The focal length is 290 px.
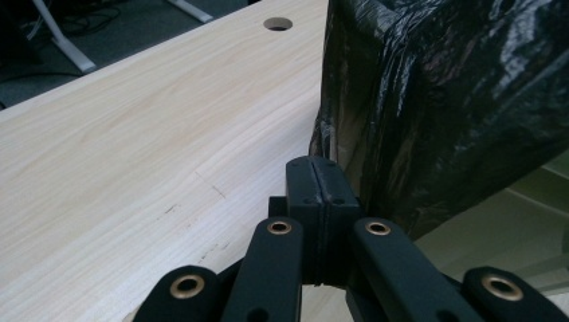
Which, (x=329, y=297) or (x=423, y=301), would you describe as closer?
(x=423, y=301)

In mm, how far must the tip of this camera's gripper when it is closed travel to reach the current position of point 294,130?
229

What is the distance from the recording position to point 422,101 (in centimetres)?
8.6

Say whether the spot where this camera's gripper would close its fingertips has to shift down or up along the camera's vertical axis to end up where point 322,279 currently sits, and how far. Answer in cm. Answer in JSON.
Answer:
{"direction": "down", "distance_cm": 2.7}

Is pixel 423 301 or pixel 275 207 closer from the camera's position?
pixel 423 301

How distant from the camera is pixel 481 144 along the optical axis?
0.07 meters

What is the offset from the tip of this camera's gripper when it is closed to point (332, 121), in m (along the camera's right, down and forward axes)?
(0.015, -0.028, 0.039)

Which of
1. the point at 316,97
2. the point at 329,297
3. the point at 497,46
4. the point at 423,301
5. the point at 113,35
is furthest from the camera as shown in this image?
the point at 113,35

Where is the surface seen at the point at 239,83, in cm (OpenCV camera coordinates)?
(-6.0, -10.4, 39.1)

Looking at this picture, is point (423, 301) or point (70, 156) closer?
point (423, 301)

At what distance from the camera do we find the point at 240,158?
0.31 metres

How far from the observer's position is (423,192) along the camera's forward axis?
8.8 centimetres

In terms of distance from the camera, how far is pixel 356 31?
0.382 ft

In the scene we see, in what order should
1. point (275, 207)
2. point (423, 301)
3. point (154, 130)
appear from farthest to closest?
point (154, 130)
point (275, 207)
point (423, 301)

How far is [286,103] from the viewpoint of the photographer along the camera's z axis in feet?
1.21

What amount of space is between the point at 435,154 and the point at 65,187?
1.084 ft

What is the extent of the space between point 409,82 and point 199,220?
0.22m

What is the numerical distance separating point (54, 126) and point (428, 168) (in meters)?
0.40

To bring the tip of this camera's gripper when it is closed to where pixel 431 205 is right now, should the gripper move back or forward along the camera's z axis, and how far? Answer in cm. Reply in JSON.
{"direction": "back", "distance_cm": 2.4}

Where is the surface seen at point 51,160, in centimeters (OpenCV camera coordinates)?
(-24.6, -0.1, 30.5)

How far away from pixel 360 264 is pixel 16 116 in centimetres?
44.1

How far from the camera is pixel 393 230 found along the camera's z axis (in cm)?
7.1

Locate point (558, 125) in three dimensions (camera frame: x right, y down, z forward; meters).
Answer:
(0.064, -0.008, 0.067)

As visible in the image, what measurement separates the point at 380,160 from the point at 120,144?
307 millimetres

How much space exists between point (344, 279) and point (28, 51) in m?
1.74

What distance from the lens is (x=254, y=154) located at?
31.6cm

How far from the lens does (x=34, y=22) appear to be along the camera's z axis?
5.456 ft
